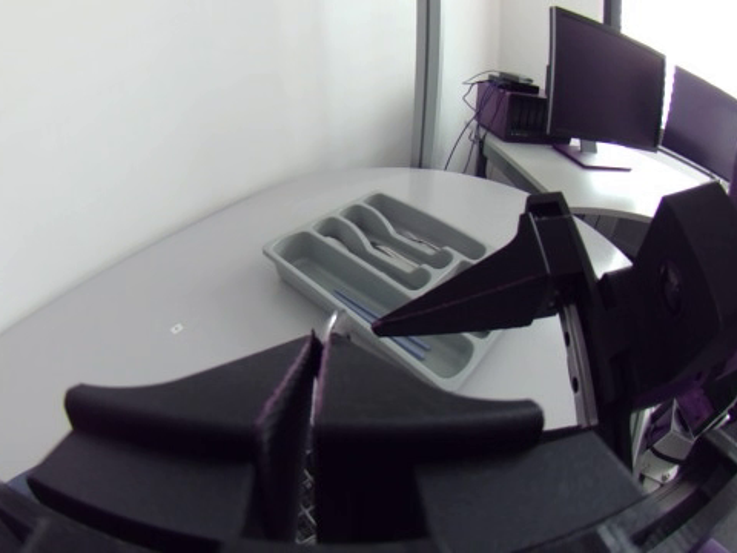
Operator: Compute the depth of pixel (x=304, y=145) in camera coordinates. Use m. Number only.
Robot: 0.885
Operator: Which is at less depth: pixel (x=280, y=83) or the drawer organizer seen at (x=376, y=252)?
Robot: drawer organizer seen at (x=376, y=252)
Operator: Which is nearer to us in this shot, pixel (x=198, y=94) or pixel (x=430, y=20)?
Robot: pixel (x=198, y=94)
